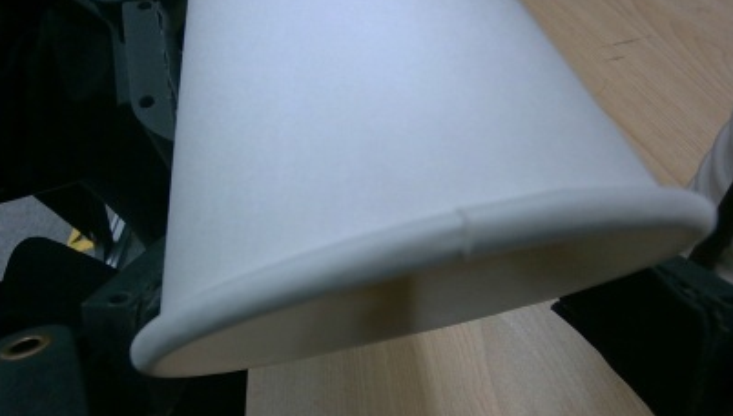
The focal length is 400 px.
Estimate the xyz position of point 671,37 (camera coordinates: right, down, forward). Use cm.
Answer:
(24.7, -13.8, 32.3)

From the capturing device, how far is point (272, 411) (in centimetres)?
18.9

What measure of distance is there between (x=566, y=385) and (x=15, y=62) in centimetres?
41.7

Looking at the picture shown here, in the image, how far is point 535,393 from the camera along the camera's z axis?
0.173 metres

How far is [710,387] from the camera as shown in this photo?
0.062m

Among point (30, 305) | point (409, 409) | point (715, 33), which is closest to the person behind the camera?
point (409, 409)

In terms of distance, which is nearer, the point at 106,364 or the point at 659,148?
the point at 106,364

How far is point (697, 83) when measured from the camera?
282 millimetres

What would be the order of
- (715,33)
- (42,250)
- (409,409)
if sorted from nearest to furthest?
(409,409), (42,250), (715,33)

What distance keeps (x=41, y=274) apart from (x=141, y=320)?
0.265 metres

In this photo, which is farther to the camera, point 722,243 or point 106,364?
point 722,243

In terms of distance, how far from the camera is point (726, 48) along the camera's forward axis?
11.81 inches

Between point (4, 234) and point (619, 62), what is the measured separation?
64.77 inches

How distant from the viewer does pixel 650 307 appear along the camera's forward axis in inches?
2.74

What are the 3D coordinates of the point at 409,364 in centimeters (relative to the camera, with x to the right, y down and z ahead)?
(2.1, 7.6, 19.2)

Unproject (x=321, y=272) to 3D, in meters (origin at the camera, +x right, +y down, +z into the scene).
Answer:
(-0.005, 0.007, 0.044)

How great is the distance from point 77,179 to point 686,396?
432mm

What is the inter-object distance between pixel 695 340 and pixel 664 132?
0.252 meters

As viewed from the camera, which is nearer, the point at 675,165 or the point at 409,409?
the point at 409,409

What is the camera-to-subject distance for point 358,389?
0.188m

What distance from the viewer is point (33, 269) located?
0.257 m

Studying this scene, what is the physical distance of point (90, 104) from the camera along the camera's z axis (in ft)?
0.989

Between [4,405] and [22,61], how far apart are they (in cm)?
35.6
